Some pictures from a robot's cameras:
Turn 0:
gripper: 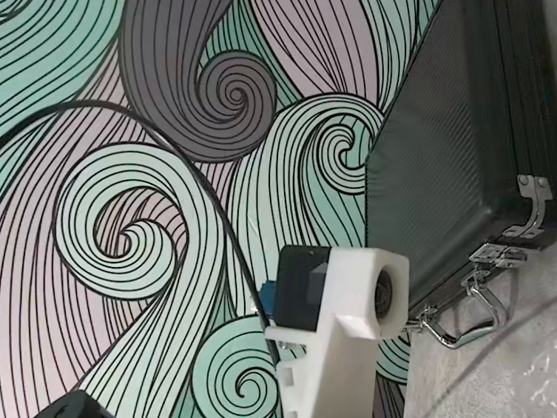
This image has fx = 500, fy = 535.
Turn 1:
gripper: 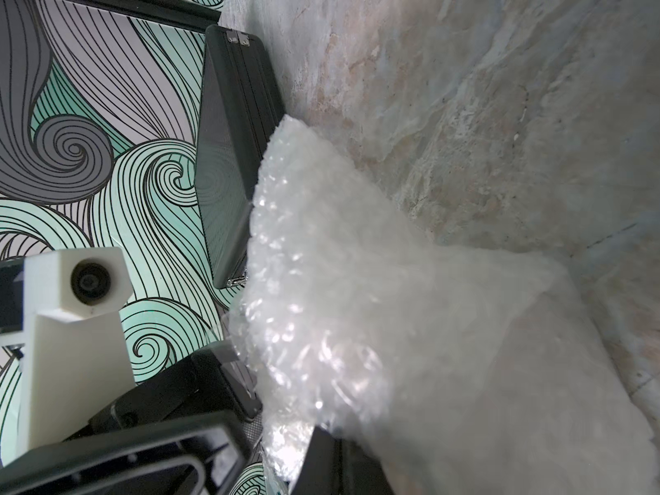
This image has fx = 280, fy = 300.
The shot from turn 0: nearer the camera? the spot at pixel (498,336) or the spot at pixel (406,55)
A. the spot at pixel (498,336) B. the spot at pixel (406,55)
A
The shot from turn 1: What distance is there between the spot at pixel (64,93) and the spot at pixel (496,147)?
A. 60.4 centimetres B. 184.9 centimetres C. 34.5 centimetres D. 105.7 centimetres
A
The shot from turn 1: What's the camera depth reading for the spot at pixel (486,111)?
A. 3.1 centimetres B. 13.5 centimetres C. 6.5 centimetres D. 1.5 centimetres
B
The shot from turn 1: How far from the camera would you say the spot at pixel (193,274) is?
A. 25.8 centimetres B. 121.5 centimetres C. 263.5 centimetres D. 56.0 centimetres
D
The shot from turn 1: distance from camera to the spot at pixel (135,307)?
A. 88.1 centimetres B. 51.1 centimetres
B
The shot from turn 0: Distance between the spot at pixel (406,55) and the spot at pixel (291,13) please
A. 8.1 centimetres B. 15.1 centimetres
B
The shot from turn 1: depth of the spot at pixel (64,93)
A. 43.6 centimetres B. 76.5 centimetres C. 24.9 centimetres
A
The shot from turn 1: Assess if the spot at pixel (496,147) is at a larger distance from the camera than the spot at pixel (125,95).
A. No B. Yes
A
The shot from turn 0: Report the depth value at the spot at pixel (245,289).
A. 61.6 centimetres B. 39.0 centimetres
A
